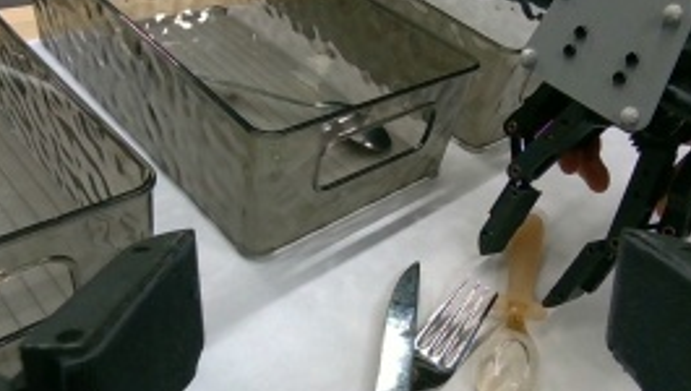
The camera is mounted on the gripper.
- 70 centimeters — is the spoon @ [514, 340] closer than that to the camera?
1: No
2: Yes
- 2
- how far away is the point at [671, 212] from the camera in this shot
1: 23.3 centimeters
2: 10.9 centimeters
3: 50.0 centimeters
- 1
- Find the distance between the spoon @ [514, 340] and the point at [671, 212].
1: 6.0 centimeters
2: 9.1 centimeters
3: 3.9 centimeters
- 2
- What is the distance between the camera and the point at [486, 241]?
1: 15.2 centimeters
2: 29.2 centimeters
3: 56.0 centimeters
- 2
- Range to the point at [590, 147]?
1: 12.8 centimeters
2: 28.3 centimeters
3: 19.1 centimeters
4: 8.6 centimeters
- 2
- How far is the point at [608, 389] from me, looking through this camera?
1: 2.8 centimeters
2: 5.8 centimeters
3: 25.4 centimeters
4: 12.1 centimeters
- 3
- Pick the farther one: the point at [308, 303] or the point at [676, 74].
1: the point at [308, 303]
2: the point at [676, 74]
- 1
